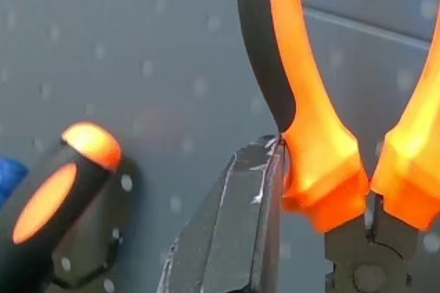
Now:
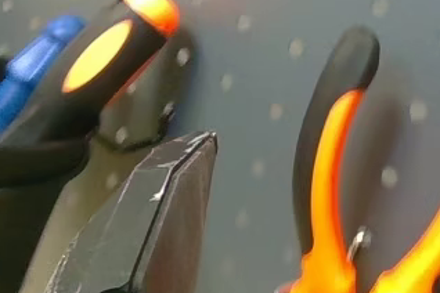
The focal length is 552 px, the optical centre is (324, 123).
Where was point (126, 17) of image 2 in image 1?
[71, 159]
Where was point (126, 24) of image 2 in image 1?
[72, 166]
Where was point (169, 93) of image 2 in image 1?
[114, 218]
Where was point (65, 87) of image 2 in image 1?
[16, 238]
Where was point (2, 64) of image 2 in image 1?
out of view
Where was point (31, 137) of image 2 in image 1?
out of view
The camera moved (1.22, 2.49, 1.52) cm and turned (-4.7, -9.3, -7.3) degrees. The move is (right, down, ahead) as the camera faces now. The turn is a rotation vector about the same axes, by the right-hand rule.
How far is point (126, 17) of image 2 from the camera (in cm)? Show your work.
Same point in image 1: (71, 159)
Lens distortion: small
With the camera's turn undone = (71, 159) rotated by (4.7, 9.3, 7.3) degrees = (173, 88)
Parallax in y = 88 - 17 = 71 px
Pixels from centre = 88 - 123 = -35 px
Depth = (focal length × move down - pixels from centre × move ahead) / parallax = (552 × 2.49 - (-35) × 1.52) / 71 = (1374.48 - (-53.2)) / 71 = 1427.68 / 71 = 20.1 cm
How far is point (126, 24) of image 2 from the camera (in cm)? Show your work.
Same point in image 1: (72, 166)
Lens distortion: small
With the camera's turn undone = (72, 166) rotated by (4.7, 9.3, 7.3) degrees = (173, 95)
Parallax in y = 95 - 24 = 71 px
Pixels from centre = 95 - 123 = -28 px
Depth = (focal length × move down - pixels from centre × move ahead) / parallax = (552 × 2.49 - (-28) × 1.52) / 71 = (1374.48 - (-42.56)) / 71 = 1417.04 / 71 = 20.0 cm
